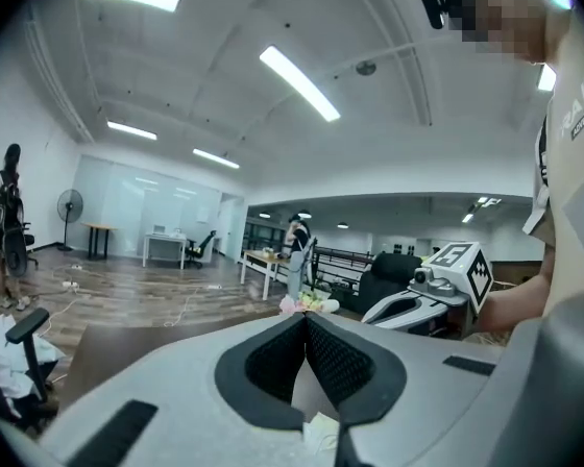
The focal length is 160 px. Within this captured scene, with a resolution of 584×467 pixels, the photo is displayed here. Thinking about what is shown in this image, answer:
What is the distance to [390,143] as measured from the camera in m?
2.379

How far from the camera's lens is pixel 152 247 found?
361.2 cm

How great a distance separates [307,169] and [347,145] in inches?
47.09

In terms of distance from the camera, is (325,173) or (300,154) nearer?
(325,173)

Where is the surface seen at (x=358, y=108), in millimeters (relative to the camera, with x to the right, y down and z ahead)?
(1184, -2291, 2304)

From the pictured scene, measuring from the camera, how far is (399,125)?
86.40 inches

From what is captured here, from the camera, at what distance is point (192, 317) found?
5.745 ft

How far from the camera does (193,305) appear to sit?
2039mm

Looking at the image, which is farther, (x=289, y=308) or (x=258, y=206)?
(x=258, y=206)

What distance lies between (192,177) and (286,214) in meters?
3.514

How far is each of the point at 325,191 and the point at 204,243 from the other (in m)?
3.570

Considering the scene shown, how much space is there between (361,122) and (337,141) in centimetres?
72.2

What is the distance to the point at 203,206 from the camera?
4.636m

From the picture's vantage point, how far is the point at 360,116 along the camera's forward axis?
244.7 cm

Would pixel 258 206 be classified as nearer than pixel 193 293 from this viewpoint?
No

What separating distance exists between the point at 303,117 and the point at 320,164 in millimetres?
1134

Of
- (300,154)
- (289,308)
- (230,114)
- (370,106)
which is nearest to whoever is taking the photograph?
(289,308)

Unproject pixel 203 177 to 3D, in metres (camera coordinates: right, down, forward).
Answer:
(-2.808, -1.772, 4.539)

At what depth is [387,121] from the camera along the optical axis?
2.318 meters

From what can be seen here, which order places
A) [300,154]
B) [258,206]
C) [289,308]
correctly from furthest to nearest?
1. [258,206]
2. [300,154]
3. [289,308]

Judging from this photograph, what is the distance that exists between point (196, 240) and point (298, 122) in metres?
4.325

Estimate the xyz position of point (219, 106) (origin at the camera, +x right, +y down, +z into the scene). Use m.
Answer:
(-1.660, -2.856, 2.844)

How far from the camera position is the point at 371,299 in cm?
94.0
